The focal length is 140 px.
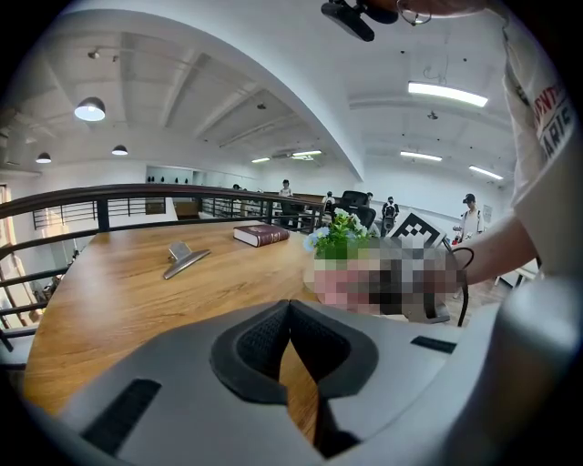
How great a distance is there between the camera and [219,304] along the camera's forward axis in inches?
8.28

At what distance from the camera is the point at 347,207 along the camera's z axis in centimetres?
146.2

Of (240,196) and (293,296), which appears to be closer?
(293,296)

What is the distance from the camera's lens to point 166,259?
301 millimetres

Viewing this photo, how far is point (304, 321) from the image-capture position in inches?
3.17

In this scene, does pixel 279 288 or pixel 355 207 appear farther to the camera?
pixel 355 207

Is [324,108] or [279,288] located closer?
[279,288]

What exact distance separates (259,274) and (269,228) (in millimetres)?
336

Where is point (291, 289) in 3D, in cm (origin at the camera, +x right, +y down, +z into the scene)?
(0.6, 12.4, 28.8)

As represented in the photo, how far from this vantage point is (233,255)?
0.412 meters

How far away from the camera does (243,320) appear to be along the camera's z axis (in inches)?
2.69

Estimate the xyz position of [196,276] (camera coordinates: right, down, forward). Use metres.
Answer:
(-0.208, 0.097, 0.271)

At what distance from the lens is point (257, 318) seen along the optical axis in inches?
2.88

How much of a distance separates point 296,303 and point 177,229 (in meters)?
0.727

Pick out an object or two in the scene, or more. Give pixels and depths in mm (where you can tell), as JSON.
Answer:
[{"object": "metal clip", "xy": [182, 258], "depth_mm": 302}, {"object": "dark red book", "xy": [260, 235], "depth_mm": 521}, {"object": "black railing", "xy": [137, 196]}]

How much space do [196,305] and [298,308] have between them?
0.669ft

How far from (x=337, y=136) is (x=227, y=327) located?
9.855 ft

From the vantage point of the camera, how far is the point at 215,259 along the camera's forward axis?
14.35 inches
